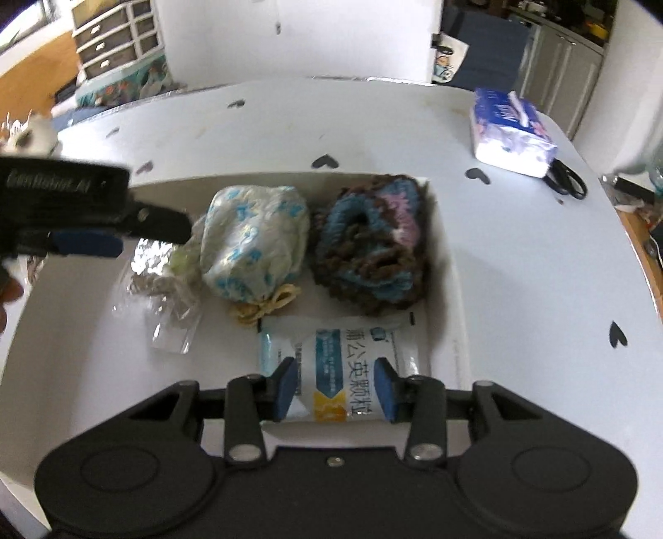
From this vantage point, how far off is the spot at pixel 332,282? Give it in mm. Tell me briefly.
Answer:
Relative to the camera, the spot at pixel 332,282 sits at a depth of 183 mm.
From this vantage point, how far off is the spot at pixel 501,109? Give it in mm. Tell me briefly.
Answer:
Relative to the camera, the spot at pixel 501,109 sits at a depth of 263 mm.
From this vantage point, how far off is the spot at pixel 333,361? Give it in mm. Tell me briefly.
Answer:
Relative to the camera, the spot at pixel 333,361 sits at a depth of 177 mm.
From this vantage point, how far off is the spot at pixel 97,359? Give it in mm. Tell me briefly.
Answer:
Relative to the camera, the spot at pixel 97,359 sits at a depth of 182 mm.
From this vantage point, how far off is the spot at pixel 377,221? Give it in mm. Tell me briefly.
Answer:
Relative to the camera, the spot at pixel 377,221 sits at a depth of 173 mm.
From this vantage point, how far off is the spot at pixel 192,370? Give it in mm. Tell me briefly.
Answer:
Relative to the camera, the spot at pixel 192,370 sits at a depth of 180 mm.
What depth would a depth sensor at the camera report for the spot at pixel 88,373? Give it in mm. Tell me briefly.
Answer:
Measured from the camera, the spot at pixel 88,373 is 176 mm away.
